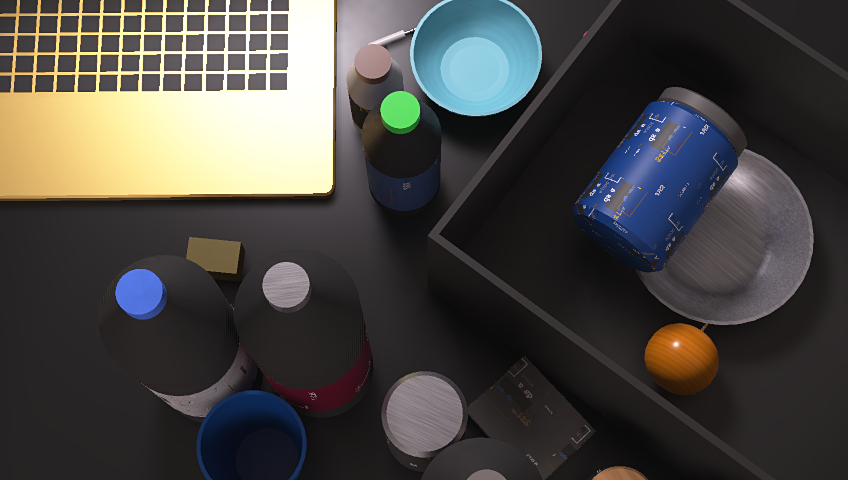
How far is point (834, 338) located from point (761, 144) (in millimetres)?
182

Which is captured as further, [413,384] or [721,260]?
[721,260]

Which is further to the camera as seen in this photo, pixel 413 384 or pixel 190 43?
pixel 190 43

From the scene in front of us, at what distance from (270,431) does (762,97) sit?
1.659ft

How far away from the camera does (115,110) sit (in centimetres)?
123.8

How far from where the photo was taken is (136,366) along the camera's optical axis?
37.26 inches

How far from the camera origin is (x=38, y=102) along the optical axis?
48.81 inches

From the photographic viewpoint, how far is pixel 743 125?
4.074 feet

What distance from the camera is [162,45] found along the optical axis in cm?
125.3

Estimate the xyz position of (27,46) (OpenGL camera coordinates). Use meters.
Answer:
(-0.357, 0.174, -1.252)

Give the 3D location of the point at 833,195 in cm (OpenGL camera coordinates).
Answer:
(36.0, 3.9, -122.5)

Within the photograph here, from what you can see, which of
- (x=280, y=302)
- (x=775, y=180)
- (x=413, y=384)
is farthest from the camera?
(x=775, y=180)

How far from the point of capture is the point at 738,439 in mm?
1171

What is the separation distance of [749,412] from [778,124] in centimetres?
25.1

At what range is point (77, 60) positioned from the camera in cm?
125.0

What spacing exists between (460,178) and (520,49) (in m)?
0.129

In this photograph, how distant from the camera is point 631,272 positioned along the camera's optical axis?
1.208 meters
